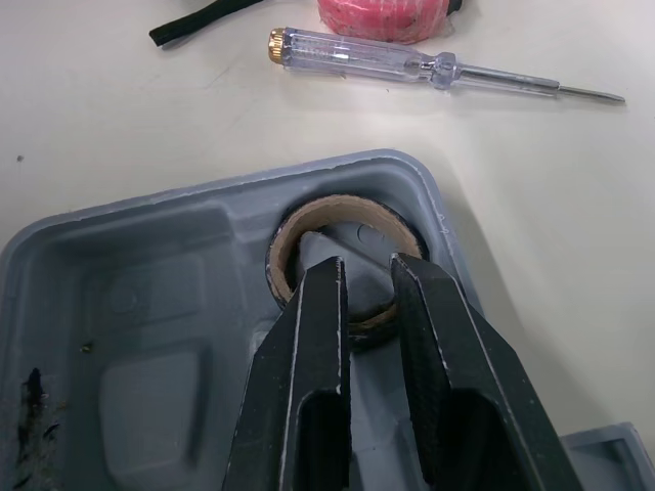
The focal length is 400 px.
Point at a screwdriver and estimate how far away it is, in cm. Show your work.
Pixel: (294, 48)
Edge pixels: (268, 44), (624, 99)
Apparent size = √((624 - 268)² + (99 - 44)²) = 360 px
Physical size ≈ 12.7 cm
Distance from the camera = focal length × physical size / apparent size = 400 × 12.7 / 360 = 14.1 cm
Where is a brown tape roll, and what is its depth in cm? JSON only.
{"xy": [335, 209], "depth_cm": 11.4}
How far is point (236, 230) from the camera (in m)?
0.12
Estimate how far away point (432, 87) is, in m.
0.14
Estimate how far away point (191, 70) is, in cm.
15.0
